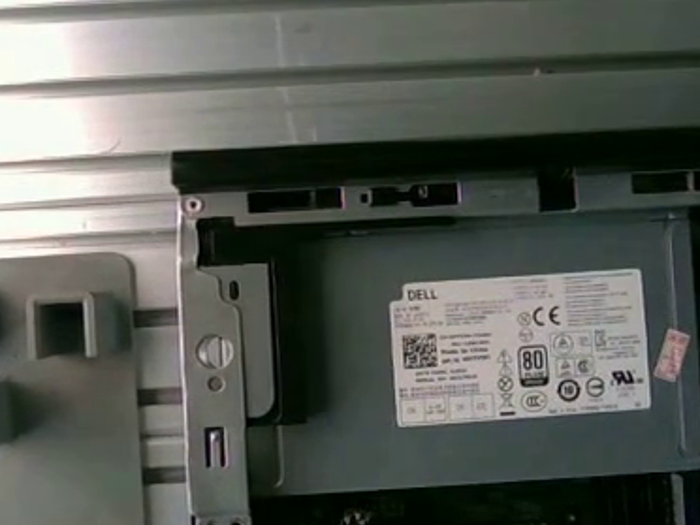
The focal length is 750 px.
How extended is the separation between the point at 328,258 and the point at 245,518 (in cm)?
7.8

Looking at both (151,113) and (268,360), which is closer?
(268,360)

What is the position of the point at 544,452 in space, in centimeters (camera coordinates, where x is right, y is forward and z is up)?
(5.8, 22.8, -5.7)

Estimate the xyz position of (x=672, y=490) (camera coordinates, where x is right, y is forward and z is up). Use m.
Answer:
(0.150, 0.360, -0.107)

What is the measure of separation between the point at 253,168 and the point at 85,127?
198 millimetres

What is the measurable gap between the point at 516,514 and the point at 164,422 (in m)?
0.178

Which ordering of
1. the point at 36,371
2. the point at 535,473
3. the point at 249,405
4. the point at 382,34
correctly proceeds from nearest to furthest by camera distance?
the point at 249,405, the point at 535,473, the point at 36,371, the point at 382,34

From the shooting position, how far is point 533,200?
0.220 metres

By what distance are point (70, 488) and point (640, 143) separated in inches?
11.69

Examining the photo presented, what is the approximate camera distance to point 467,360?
0.742 ft

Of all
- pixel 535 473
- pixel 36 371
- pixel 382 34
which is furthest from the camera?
pixel 382 34

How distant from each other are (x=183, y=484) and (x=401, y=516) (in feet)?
0.357

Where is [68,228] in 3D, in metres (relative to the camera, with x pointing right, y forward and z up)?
(-0.142, 0.367, 0.017)

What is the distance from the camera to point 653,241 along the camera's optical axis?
233 mm

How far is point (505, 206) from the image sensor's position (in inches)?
8.63

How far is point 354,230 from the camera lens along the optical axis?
0.223 metres

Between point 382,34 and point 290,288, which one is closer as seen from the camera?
point 290,288

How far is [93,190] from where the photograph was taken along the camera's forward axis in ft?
1.212

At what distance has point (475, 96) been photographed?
0.391m

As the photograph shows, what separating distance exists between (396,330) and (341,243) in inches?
1.20

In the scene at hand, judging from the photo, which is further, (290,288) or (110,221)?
(110,221)

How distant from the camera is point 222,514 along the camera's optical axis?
0.203 m

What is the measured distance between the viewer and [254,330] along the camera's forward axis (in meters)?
0.207
